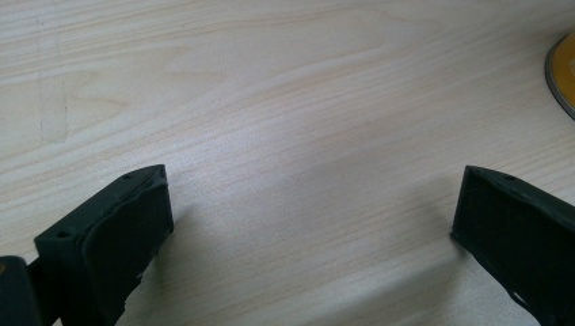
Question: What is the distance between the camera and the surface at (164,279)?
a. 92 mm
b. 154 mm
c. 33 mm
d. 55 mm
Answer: a

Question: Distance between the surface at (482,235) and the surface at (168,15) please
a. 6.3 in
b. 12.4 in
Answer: a

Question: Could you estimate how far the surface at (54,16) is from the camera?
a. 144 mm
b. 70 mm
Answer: a

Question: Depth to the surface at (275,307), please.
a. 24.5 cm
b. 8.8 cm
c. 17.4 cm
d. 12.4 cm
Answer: b

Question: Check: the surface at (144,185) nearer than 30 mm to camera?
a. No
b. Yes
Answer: a

